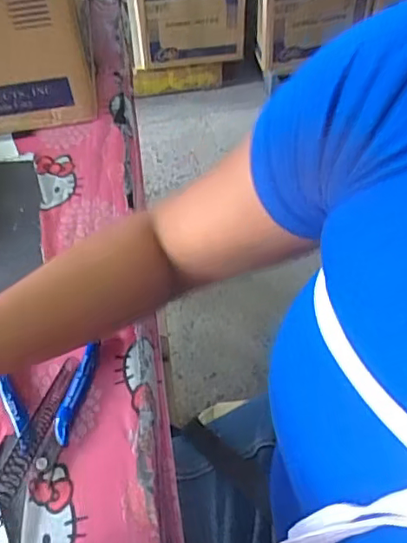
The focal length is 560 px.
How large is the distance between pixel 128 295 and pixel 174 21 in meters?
1.527

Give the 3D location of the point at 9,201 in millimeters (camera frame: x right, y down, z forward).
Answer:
(-192, -69, 551)

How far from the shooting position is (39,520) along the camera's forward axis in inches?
15.10

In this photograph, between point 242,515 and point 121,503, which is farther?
point 242,515

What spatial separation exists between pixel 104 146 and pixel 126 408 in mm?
288

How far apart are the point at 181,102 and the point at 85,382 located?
165.5 centimetres

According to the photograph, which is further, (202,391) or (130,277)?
(202,391)

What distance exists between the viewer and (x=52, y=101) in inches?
23.12

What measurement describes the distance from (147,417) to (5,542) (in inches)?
4.90

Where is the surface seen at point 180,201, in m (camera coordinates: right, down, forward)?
(-0.016, -0.048, 0.383)

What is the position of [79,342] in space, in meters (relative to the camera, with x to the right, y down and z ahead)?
(-0.086, 0.049, 0.388)

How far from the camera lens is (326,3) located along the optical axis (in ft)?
5.450

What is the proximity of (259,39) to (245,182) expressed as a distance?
5.198 ft

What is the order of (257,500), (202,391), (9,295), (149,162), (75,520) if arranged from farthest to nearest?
1. (149,162)
2. (202,391)
3. (257,500)
4. (75,520)
5. (9,295)

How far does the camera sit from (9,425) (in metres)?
0.422

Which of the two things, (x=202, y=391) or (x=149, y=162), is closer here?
(x=202, y=391)

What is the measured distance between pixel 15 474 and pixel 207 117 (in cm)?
159.4

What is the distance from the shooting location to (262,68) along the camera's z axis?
6.011ft

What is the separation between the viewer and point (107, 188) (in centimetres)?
55.4

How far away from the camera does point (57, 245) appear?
0.513m

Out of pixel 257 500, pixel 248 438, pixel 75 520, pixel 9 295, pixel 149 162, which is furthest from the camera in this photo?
pixel 149 162

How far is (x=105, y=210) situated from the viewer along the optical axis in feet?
1.762

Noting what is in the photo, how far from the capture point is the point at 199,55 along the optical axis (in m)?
1.820
